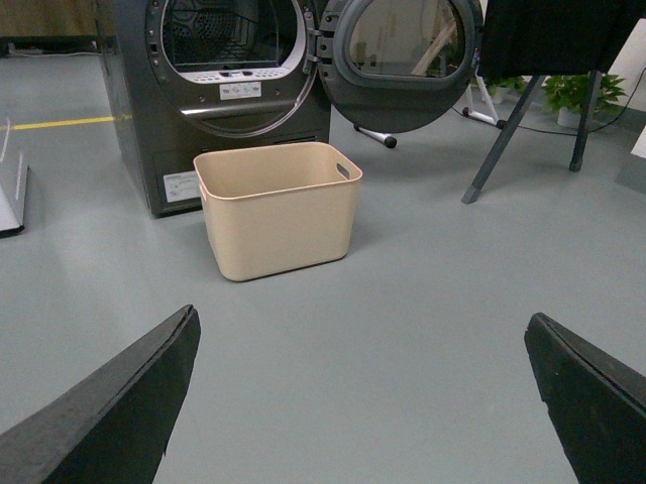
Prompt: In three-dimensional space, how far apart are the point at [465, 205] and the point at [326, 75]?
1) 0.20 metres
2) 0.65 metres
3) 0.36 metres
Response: 2)

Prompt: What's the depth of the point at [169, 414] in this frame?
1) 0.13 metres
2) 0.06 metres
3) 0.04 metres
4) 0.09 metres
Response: 4)

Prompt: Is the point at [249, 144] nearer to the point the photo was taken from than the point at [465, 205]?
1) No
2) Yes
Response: 2)

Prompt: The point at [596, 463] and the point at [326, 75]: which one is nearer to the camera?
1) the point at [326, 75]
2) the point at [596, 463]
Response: 2)

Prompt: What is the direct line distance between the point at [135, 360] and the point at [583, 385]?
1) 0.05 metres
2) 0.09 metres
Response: 2)

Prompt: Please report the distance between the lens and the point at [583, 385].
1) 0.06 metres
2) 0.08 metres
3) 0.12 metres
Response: 2)

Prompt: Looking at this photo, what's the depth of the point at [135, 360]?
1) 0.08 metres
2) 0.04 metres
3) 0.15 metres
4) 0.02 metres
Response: 1)

